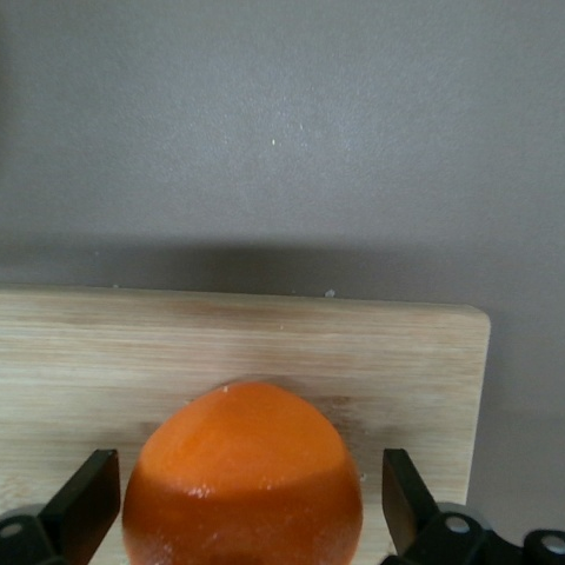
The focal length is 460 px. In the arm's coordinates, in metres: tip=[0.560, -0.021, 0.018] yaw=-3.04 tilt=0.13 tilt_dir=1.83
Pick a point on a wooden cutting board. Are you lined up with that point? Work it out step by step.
Wooden cutting board: at (41, 366)
Where the gripper would land: (251, 459)
Offset right in the picture ≈ -0.075 m
Offset up in the picture ≈ 0.034 m
Picture right, in the arm's axes = (cos(yaw), sin(yaw)) = (cos(-3.04), sin(-3.04)) = (-0.995, -0.101)
Picture up, in the arm's axes = (-sin(yaw), cos(yaw)) = (0.101, -0.995)
Move = offset right · picture right + offset up · picture up = -0.075 · (-0.995, -0.101) + 0.034 · (0.101, -0.995) = (0.078, -0.026) m
New position = tip + move = (0.560, -0.021) + (0.078, -0.026) = (0.638, -0.047) m
Distance to move = √(0.078² + (-0.026)²) = 0.082 m
Lined up (within 0.02 m)? 0.082 ≥ 0.02, so no
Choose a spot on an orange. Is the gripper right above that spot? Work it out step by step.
Orange: at (241, 483)
Where the gripper would land: (251, 459)
Offset right in the picture ≈ 0.000 m
Offset up in the picture ≈ 0.017 m, after correcting for the viewing angle (in raw pixels, the point is below the landing spot)
Picture right, in the arm's axes = (cos(yaw), sin(yaw)) = (cos(-3.04), sin(-3.04)) = (-0.995, -0.101)
Picture up, in the arm's axes = (-sin(yaw), cos(yaw)) = (0.101, -0.995)
Move = offset right · picture right + offset up · picture up = 0.000 · (-0.995, -0.101) + 0.017 · (0.101, -0.995) = (0.002, -0.017) m
New position = tip + move = (0.560, -0.021) + (0.002, -0.017) = (0.562, -0.038) m
Distance to move = √(0.002² + (-0.017)²) = 0.017 m
Lined up (within 0.02 m)? 0.017 < 0.02, so yes
